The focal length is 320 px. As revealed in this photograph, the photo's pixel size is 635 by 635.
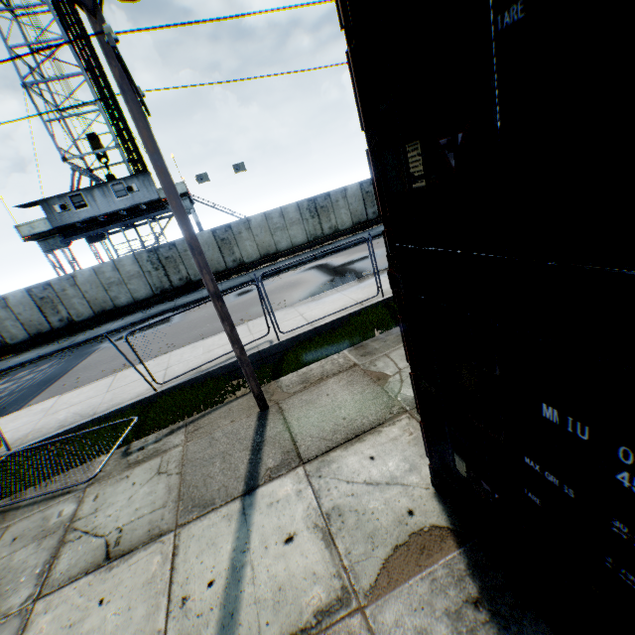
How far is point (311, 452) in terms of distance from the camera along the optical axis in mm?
5312

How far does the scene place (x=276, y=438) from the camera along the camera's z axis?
5887mm

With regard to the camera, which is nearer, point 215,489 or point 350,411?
point 215,489

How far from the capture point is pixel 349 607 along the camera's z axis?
326 cm

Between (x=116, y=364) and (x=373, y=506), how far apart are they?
12385 millimetres

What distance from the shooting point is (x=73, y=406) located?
9773 mm

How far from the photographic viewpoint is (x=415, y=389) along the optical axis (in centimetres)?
354

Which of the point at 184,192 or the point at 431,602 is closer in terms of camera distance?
the point at 431,602

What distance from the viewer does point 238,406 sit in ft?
23.6

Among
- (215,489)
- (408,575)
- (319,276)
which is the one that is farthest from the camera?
(319,276)

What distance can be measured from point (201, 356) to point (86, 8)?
831cm

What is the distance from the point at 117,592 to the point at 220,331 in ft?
30.6

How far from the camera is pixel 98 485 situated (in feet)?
20.0

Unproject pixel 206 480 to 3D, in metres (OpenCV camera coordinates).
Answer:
(-1.88, 2.78, 5.41)

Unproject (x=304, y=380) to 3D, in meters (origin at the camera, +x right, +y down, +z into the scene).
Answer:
(-0.31, 1.47, 7.41)

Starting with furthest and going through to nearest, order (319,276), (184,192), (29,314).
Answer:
(184,192) > (29,314) > (319,276)

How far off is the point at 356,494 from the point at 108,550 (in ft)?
12.4

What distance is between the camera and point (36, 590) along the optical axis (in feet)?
14.5

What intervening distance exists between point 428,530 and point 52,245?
2826cm

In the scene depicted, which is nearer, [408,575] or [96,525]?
[408,575]

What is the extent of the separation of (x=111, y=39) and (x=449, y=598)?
6956 mm

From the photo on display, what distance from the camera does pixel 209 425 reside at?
270 inches

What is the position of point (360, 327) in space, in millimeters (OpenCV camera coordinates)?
(1252, 302, 9211)
